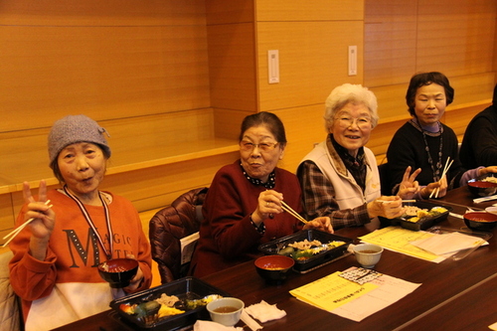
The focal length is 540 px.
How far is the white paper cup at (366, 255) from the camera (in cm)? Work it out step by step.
Opposite edges: (352, 250), (383, 250)
Physical size: about 10.0 cm
Size in pixels = 383 - 352 = 31 px
Depth = focal length * physical size / size in pixels = 540 * 10.0 / 31 = 174.2 cm
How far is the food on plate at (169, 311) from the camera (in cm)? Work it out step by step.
Opposite edges: (157, 314), (184, 311)
Physical size: about 7.1 cm
Size in pixels = sqrt((184 - 157)^2 + (314 - 311)^2) = 27 px
Depth = focal length * physical size / size in pixels = 540 * 7.1 / 27 = 142.0 cm
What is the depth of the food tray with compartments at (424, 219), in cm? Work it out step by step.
Opposite edges: (383, 223), (449, 209)
Physical size: about 26.8 cm
Size in pixels = sqrt((449 - 383)^2 + (223 - 209)^2) = 67 px
Depth = focal length * physical size / size in pixels = 540 * 26.8 / 67 = 216.0 cm
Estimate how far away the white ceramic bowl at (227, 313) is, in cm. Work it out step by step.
Opposite edges: (206, 306), (244, 306)
Physical size: about 10.1 cm
Size in pixels = 244 - 206 = 38 px
Depth = focal length * physical size / size in pixels = 540 * 10.1 / 38 = 143.5 cm
